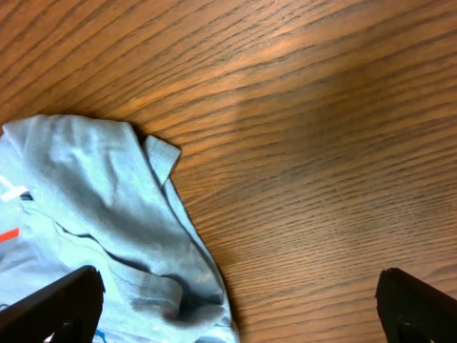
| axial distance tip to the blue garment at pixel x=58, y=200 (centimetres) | 8 |
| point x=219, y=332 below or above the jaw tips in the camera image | below |
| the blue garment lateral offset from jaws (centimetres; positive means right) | -10 |
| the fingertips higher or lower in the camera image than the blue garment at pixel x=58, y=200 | lower |
